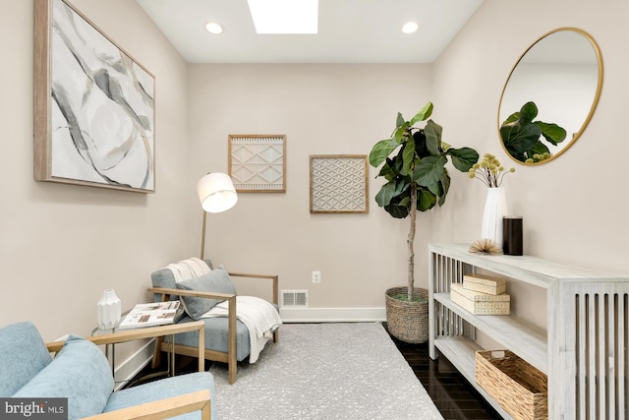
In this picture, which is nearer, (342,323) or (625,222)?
(625,222)

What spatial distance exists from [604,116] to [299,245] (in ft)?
8.19

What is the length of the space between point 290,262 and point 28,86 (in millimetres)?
2379

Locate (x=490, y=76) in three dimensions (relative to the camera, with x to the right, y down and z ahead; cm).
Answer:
(134, -102, 213)

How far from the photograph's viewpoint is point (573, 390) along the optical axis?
1.12 metres

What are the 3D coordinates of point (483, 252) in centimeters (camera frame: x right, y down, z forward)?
(105, 26, 175)

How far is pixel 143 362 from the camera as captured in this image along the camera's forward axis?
2211 millimetres

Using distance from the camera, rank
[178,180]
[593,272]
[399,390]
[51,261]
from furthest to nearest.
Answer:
1. [178,180]
2. [399,390]
3. [51,261]
4. [593,272]

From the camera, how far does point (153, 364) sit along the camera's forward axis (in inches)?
84.5

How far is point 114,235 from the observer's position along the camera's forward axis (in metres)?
1.91

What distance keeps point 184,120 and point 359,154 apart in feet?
6.30

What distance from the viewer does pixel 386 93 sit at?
3.08 metres

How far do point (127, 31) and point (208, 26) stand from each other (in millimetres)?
672

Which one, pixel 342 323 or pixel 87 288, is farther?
pixel 342 323

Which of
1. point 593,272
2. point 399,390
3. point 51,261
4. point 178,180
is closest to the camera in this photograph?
point 593,272

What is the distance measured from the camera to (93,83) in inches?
66.7

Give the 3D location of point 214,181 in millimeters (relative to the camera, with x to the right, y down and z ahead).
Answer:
(-812, -232, 2273)

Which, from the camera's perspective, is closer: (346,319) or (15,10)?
(15,10)

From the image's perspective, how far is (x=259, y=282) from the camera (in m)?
3.08

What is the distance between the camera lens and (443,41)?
2.70 meters

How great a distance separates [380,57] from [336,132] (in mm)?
893

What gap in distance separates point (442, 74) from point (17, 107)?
3.25 m

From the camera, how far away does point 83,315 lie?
1.65 metres
